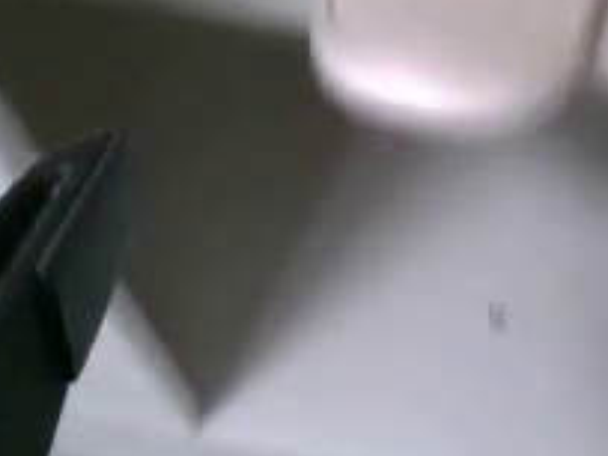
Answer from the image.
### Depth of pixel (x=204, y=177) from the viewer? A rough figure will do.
50 centimetres

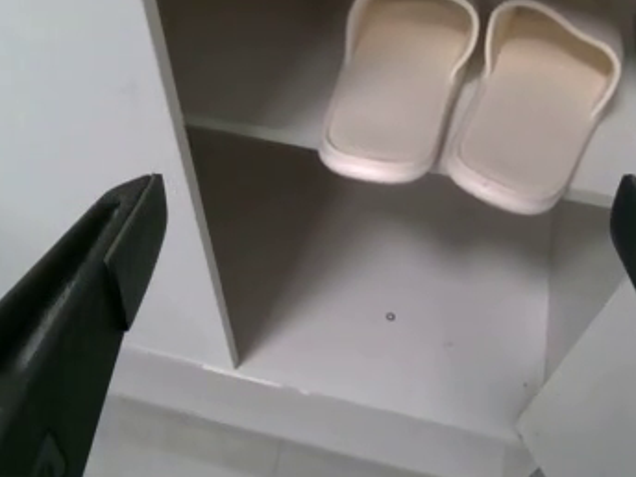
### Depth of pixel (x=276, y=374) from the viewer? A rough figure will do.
53 centimetres

